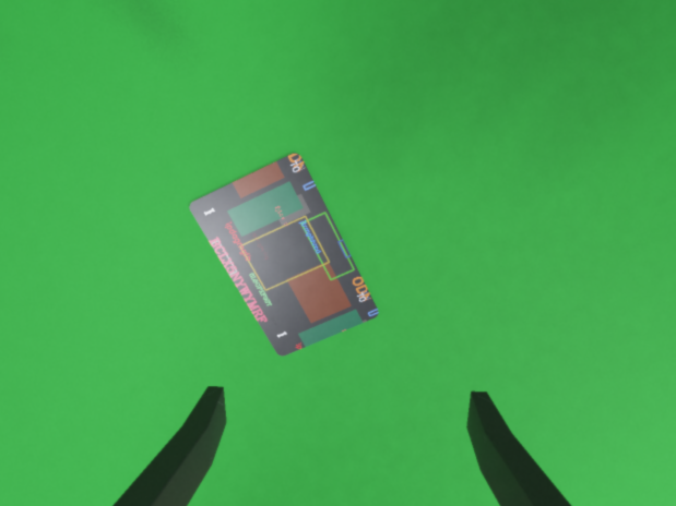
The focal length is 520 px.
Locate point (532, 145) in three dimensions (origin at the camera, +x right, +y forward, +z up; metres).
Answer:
(0.082, 0.216, 0.045)

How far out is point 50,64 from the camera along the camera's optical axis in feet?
0.67

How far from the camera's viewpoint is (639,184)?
8.77 inches

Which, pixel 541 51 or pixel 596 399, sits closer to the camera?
pixel 541 51

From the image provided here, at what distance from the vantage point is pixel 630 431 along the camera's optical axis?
0.889 feet

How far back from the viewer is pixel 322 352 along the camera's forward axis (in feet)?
0.83

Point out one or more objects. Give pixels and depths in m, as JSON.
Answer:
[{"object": "card", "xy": [285, 255], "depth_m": 0.232}]

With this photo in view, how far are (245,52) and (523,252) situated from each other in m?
0.15

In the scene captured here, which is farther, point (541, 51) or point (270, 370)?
point (270, 370)

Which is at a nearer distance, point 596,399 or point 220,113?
point 220,113

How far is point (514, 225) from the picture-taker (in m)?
0.23

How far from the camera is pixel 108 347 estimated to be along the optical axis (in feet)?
0.82

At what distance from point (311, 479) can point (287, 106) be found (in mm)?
197

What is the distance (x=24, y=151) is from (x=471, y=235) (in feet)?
0.64

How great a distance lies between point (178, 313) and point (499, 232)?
6.02 inches

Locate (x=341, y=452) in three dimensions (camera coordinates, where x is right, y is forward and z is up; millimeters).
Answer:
(2, 274, -106)

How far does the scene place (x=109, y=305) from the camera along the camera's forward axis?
0.792 feet

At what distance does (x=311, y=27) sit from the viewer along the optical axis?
0.20m
